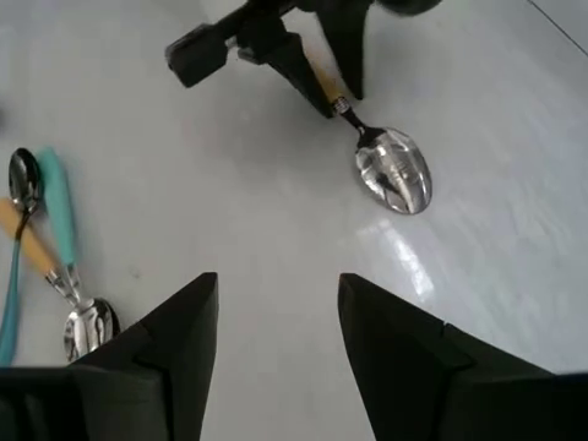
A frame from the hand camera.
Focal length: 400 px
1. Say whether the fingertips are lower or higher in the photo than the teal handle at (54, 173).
Lower
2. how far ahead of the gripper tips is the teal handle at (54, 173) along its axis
225 mm
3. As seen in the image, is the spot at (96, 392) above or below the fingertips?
Below
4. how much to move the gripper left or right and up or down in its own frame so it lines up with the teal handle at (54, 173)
Left 166 mm and down 21 mm
